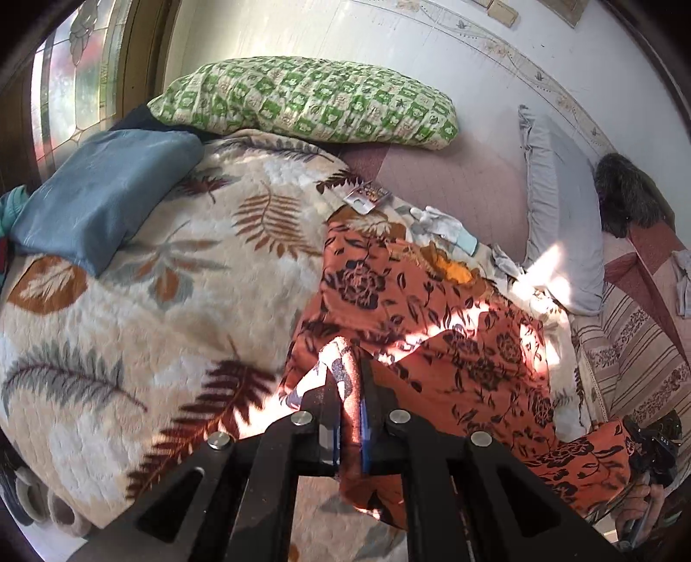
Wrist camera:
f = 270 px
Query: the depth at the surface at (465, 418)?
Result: Approximately 0.290 meters.
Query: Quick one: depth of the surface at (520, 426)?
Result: Approximately 0.315 meters.
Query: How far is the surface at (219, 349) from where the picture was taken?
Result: Approximately 0.242 meters.
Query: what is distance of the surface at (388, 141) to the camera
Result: Approximately 0.494 meters.
